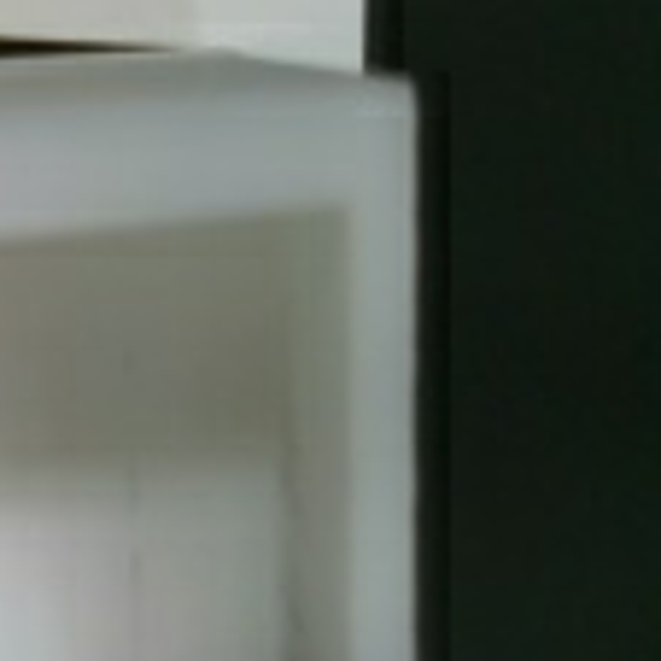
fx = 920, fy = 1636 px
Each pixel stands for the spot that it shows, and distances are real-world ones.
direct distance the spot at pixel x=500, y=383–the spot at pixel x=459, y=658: 3.4 cm
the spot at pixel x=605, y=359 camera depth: 20.3 cm
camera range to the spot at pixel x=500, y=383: 19.6 cm
